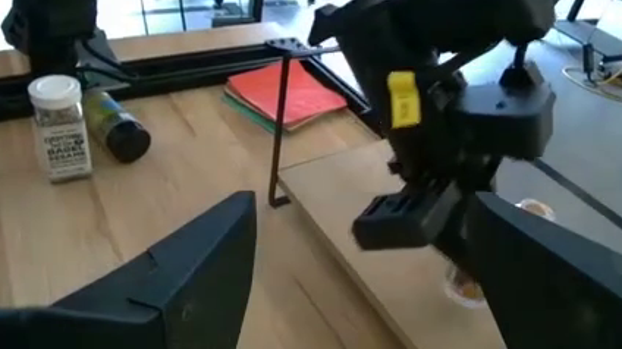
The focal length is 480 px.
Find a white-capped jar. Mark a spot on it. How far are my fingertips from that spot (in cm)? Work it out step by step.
Where the fingertips would meet: at (366, 209), depth ≈ 10.9 cm
White-capped jar: at (55, 91), depth ≈ 45.2 cm
Forward = object depth - fingertip depth = 45.2 - 10.9 = 34.3 cm
Right of the fingertips ≈ -26.4 cm
Down from the fingertips ≈ -5.4 cm
Distance = √(forward² + right² + down²) = √(34.3² + (-26.4)² + (-5.4)²) = 43.6 cm
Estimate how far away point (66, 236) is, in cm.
44.5
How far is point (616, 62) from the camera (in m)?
3.036
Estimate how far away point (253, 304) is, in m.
0.417
